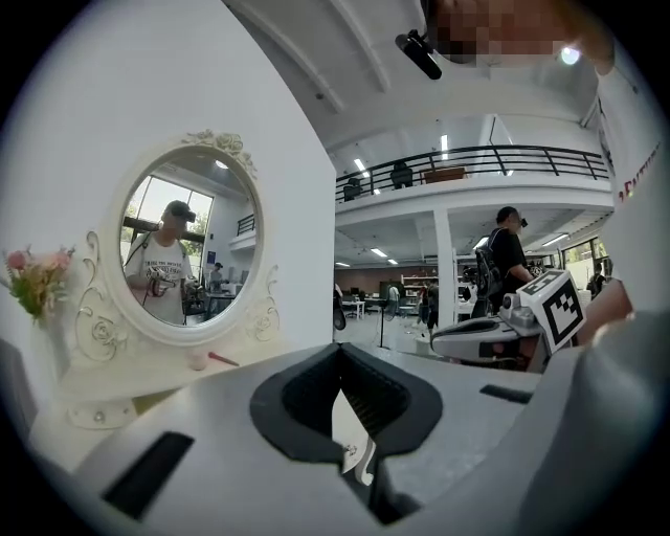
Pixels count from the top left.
<question>I'd like to know the distance between the spot at pixel (453, 187) and the thin pink stick at (222, 359). Measure in m. Number only.</question>
<answer>3.27</answer>
<question>I'd like to know the distance between the spot at pixel (460, 180) and the spot at pixel (237, 289). Measure in m. Number only.</question>
<answer>3.24</answer>
<question>I'd like to know the distance between the spot at pixel (310, 257) and the spot at pixel (355, 207). Measure in m. Number only.</question>
<answer>2.53</answer>
<question>I'd like to know the distance between the spot at pixel (197, 263) and the spot at pixel (369, 131). Measure in m. Number only.</question>
<answer>4.91</answer>
<question>Distance of the thin pink stick at (222, 359) from the lens? Measure in m. Number only.</question>
<answer>0.39</answer>
<question>How far off is the spot at pixel (460, 180) from whoever took this picture? Measure in m. Number only.</question>
<answer>2.04</answer>
<question>Who is nearer to the camera, the spot at pixel (453, 187) or the spot at pixel (355, 207)?</question>
<answer>spot at pixel (453, 187)</answer>
